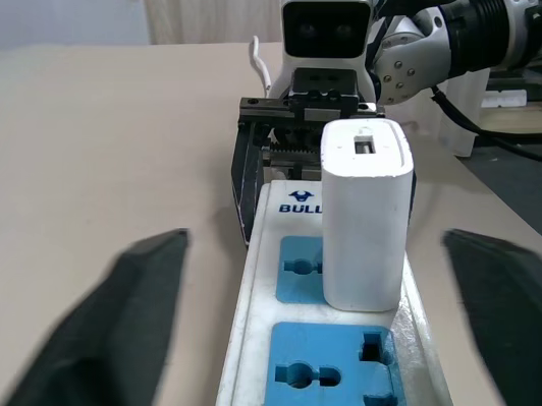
What's the camera depth reading for point x=391, y=230? Along the camera's viewing axis, point x=391, y=230 is 4.0 inches out.
Find the depth of point x=418, y=18. Point x=418, y=18 appears at a camera distance of 10.1 inches.
Between point x=372, y=262 and point x=520, y=323, which is further from where the shot was taken? Between point x=372, y=262 and point x=520, y=323, the one that lies farther from the camera is point x=372, y=262.
Estimate depth: point x=158, y=360. In this image, the depth of point x=158, y=360 is roughly 3.2 inches.
Distance between point x=372, y=262 and point x=332, y=131 please The actual distance between point x=372, y=262 and point x=332, y=131 is close to 1.6 inches.
Point x=158, y=360 from point x=418, y=18, distance? Straight-line distance, point x=158, y=360 to point x=418, y=18: 10.3 inches.
